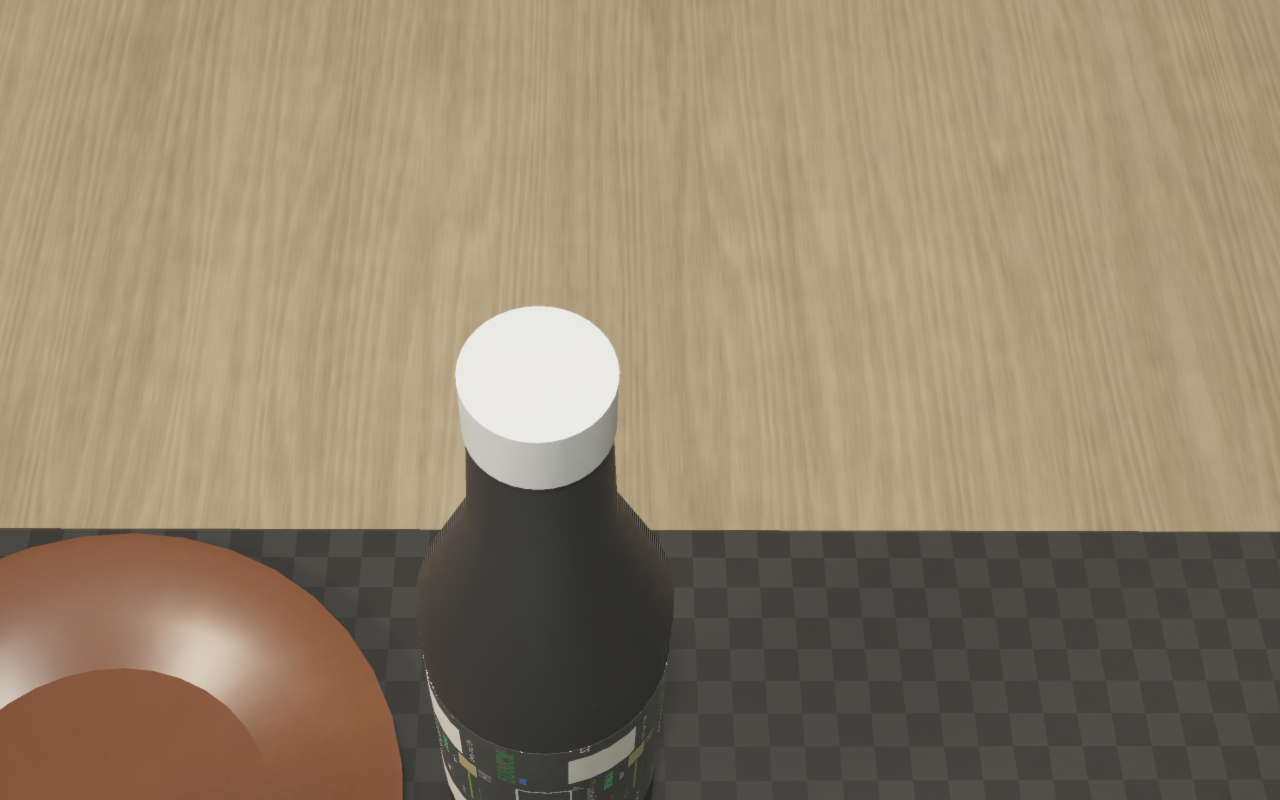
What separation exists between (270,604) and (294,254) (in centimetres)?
124.2

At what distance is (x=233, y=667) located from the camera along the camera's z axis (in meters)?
0.504

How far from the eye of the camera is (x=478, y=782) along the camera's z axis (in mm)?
413

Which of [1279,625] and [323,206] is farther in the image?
[323,206]

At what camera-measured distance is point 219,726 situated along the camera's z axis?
1.634 ft

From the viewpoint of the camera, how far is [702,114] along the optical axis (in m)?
1.830

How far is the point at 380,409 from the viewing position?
160.7cm

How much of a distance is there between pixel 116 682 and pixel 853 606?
23.3 centimetres

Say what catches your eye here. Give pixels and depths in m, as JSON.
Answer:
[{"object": "bottle", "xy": [544, 579], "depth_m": 0.336}]

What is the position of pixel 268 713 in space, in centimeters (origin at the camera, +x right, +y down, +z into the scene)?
(-11.3, 9.5, 49.7)

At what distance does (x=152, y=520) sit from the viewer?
60.34 inches

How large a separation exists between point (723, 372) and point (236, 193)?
56.0 cm

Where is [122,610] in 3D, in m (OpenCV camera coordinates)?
(-0.161, 0.066, 0.510)

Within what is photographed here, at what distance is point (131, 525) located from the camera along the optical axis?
152.9 cm

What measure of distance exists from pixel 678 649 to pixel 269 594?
0.130 meters

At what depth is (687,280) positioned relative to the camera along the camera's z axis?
5.592 feet

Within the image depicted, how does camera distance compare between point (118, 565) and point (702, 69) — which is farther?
point (702, 69)

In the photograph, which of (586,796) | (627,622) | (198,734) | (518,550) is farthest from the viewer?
(198,734)
